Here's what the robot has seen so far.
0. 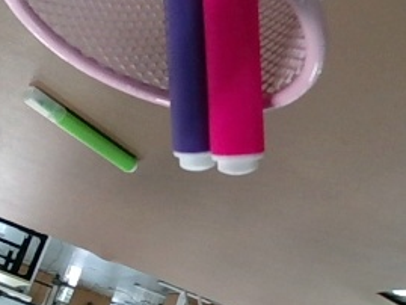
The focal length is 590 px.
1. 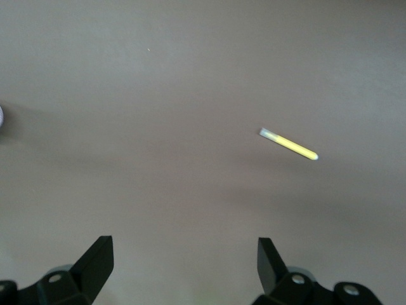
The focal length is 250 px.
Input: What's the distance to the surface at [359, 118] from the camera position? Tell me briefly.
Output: Roughly 0.502 metres from the viewpoint.
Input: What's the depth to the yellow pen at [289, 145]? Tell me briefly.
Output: Somewhere near 0.516 metres.
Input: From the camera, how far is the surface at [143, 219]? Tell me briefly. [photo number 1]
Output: 0.591 metres.
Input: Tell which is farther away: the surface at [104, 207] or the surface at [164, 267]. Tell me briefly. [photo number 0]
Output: I think the surface at [164, 267].
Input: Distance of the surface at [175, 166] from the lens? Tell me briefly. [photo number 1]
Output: Approximately 0.553 metres.
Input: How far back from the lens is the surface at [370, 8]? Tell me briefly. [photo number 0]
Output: 0.270 metres or so.
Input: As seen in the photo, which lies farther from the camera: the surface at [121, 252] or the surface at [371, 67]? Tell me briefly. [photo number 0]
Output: the surface at [121, 252]
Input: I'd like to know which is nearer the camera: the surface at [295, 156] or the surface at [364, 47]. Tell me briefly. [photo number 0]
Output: The surface at [364, 47] sits closer.
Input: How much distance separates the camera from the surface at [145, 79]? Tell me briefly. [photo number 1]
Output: 0.513 metres.
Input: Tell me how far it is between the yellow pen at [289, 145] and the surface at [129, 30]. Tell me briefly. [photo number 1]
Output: I'd say 0.403 metres.
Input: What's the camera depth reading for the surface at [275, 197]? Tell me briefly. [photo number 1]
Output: About 0.555 metres from the camera.
